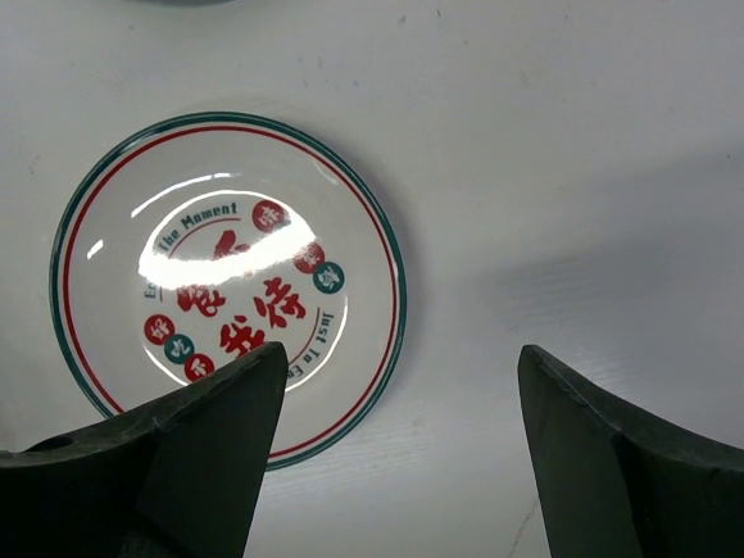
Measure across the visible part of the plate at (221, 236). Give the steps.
Real size ≈ 19.7 cm
Edge pixels: (60, 226), (401, 336)
Apparent size = sqrt((401 - 60)^2 + (336 - 226)^2) = 358 px
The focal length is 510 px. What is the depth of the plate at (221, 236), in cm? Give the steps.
Distance from the camera = focal length * real size / apparent size = 510 * 19.7 / 358 = 28.1 cm
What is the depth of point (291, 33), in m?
0.276
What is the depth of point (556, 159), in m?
0.278
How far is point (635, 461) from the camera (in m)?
0.070
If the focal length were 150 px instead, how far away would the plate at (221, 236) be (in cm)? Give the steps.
Distance from the camera = focal length * real size / apparent size = 150 * 19.7 / 358 = 8.3 cm
